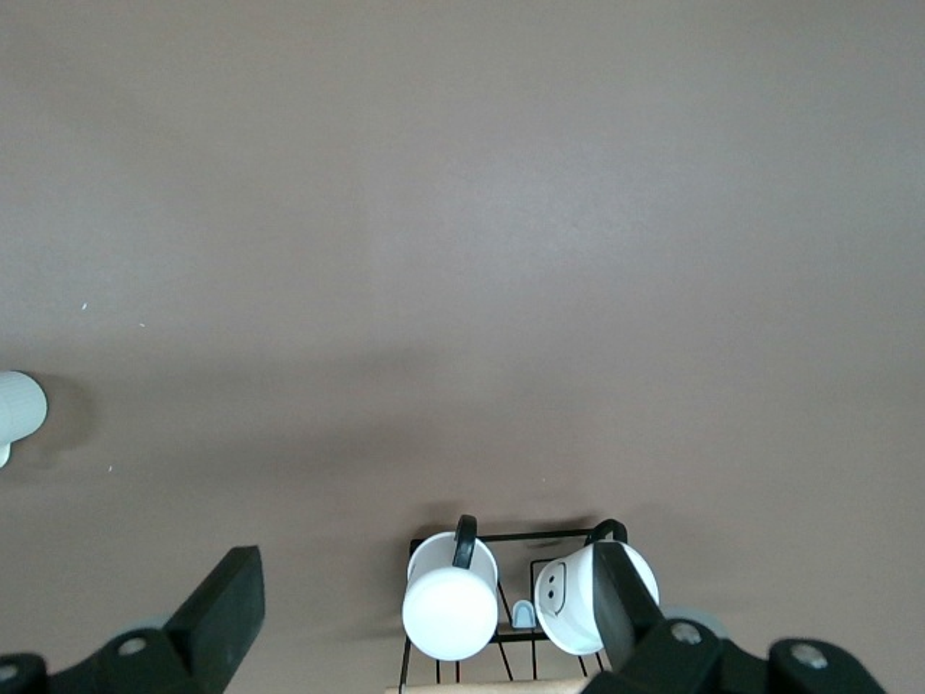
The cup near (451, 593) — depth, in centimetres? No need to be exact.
50 centimetres.
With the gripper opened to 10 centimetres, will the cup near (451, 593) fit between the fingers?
Yes.
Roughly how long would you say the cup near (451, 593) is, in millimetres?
115 millimetres.
